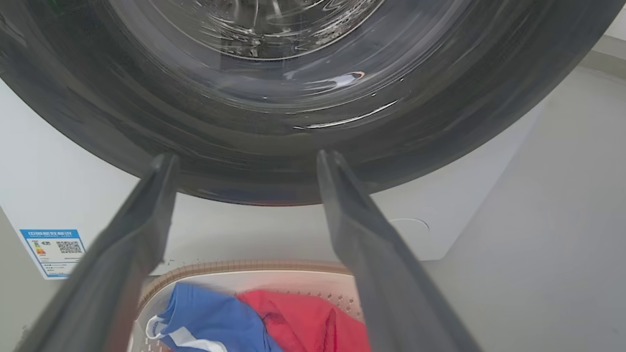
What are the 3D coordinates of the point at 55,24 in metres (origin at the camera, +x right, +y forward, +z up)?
(-0.186, 0.222, 0.109)

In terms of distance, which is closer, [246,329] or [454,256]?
[246,329]

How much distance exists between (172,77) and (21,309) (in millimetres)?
438

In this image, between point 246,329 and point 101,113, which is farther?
point 246,329

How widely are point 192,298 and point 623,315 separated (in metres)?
0.684

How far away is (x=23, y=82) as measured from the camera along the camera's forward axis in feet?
0.771

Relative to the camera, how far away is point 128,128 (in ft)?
0.929

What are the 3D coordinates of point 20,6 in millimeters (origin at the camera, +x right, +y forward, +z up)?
(-201, 205, 116)

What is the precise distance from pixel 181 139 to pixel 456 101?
24.7 cm

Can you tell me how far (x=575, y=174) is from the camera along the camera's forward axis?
89.7 cm

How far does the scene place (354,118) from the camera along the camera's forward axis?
33.6 cm

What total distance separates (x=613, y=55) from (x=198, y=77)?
1661 mm

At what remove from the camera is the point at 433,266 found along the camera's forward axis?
2.113 feet

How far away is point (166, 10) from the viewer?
282 millimetres

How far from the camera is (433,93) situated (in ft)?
1.071

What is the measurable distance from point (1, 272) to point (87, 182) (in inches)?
12.05

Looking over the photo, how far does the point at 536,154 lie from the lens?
0.937 metres

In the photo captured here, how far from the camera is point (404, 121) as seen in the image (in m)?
0.336

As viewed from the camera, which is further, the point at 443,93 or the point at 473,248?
the point at 473,248

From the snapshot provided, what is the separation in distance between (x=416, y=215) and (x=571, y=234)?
435 millimetres

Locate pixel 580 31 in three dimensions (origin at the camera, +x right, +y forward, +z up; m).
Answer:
(0.209, 0.287, 0.113)

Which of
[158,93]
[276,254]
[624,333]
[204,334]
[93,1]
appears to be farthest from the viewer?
[624,333]

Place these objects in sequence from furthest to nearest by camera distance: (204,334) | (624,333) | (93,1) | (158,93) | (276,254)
(624,333)
(276,254)
(204,334)
(158,93)
(93,1)
